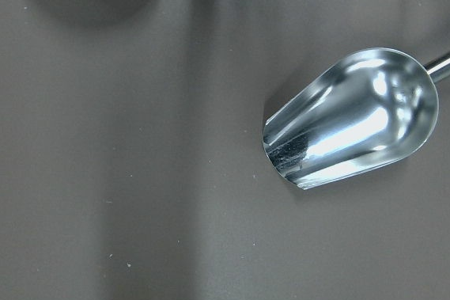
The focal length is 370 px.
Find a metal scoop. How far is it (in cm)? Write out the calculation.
Location: (366, 114)
Edge pixels: (358, 51), (394, 161)
Size in the image = √((394 - 358)² + (161 - 51)²) = 116 px
Physical size ≈ 9.7 cm
Depth = focal length · physical size / size in the image = 370 · 9.7 / 116 = 30.9 cm
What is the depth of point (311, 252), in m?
0.337
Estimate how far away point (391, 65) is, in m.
0.307
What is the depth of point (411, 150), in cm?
30.1
